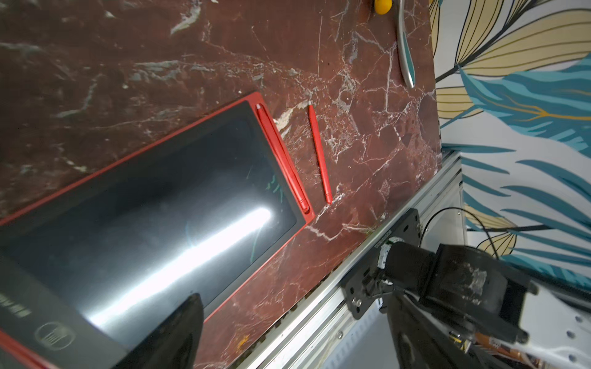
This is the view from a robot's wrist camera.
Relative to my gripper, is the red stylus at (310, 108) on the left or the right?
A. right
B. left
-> A
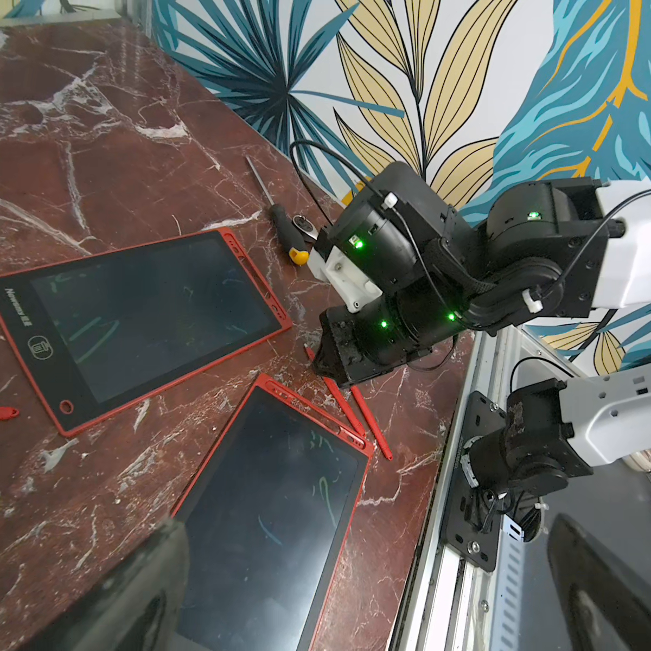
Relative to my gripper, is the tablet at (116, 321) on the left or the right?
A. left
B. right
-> A
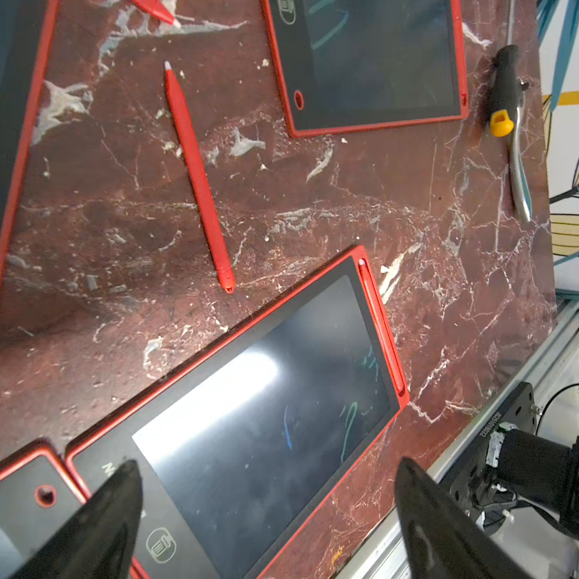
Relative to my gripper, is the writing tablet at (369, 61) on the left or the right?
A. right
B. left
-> A
